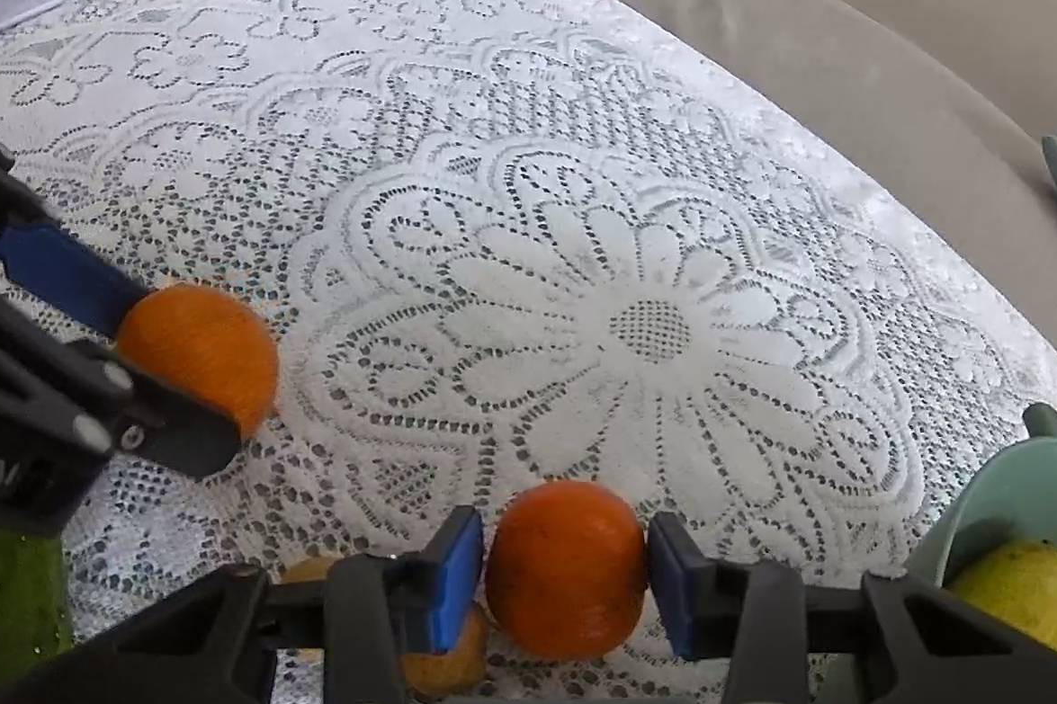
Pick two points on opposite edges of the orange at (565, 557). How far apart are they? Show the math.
Real size ≈ 3.8 cm
Opposite edges: (565, 480), (565, 659)
Apparent size = 659 - 480 = 179 px
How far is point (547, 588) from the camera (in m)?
0.126
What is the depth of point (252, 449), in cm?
17.3
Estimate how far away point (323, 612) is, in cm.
8.6
